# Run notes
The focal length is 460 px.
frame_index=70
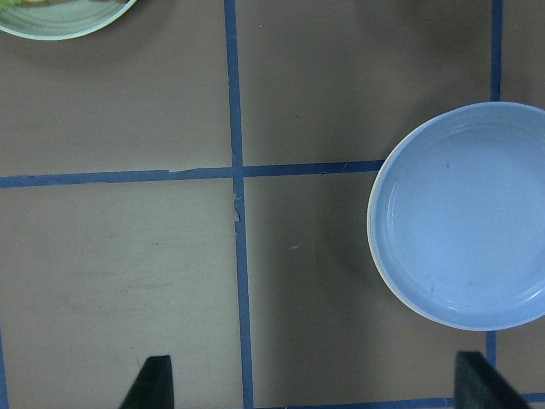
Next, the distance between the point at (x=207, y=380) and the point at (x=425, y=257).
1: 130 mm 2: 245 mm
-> 2
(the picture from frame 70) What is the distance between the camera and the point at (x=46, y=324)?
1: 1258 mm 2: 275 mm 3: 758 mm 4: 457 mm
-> 4
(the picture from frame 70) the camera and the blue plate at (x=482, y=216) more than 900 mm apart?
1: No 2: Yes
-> 1
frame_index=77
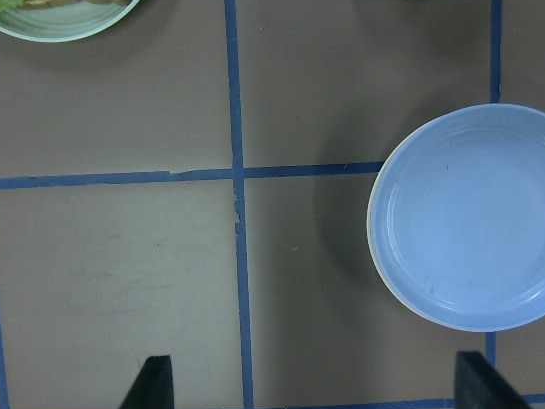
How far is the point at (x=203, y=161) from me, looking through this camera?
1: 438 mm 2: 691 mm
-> 1
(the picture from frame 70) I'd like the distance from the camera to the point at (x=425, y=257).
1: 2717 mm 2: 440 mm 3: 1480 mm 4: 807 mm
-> 2
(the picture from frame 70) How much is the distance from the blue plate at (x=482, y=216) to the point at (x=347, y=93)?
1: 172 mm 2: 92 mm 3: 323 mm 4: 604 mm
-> 1
